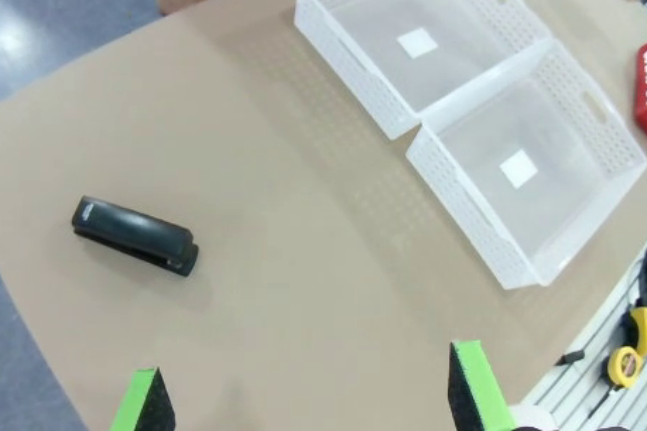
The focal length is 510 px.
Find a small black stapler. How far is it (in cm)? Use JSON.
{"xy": [164, 243], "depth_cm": 43.3}
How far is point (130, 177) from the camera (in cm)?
50.5
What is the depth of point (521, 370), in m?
0.51
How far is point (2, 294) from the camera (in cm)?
129.1
